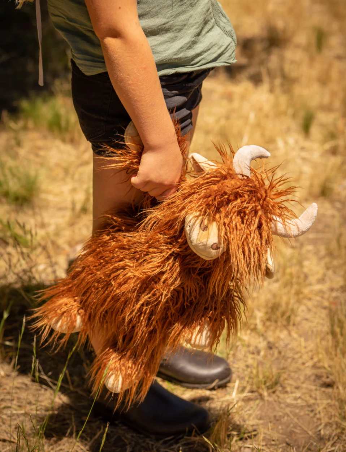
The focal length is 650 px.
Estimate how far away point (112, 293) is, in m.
0.904
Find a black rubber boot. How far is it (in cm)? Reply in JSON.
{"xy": [157, 414], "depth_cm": 110.0}
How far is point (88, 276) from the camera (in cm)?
94.5
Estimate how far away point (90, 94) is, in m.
0.894
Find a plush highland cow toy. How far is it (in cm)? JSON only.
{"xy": [172, 267], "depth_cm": 87.6}
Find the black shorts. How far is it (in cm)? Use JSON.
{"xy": [114, 114], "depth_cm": 89.1}
